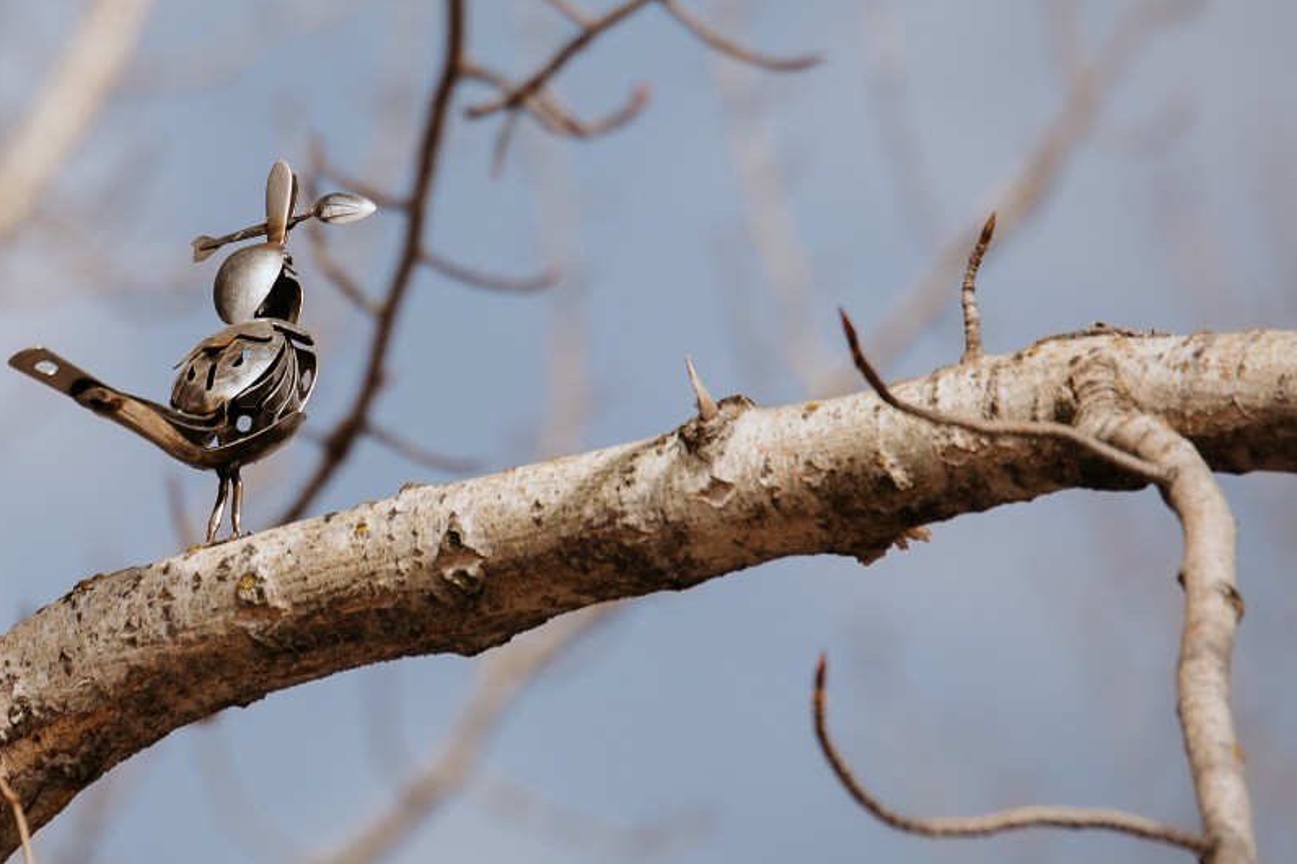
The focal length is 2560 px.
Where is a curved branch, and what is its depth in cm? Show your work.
Location: (983, 819)
Opposite edges: (822, 753), (1201, 851)
Apparent size = √((1201 − 822)² + (851 − 753)²) = 391 px
Real size ≈ 18.0 cm
Depth = focal length × real size / apparent size = 2560 × 18.0 / 391 = 117.9 cm
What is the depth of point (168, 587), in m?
1.615
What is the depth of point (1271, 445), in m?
1.369
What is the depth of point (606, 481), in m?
1.512
